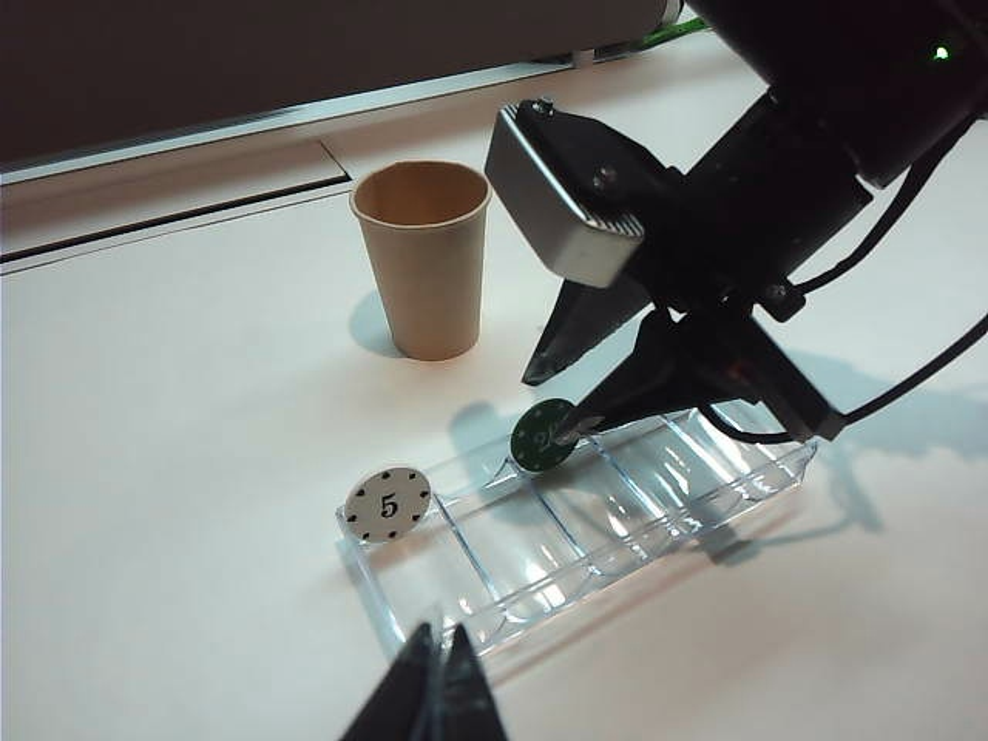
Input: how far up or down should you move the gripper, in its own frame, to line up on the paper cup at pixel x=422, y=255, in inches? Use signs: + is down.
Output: 1.5
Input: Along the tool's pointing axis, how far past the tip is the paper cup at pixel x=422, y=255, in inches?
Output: 10.6
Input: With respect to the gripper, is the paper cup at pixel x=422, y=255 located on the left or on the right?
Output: left
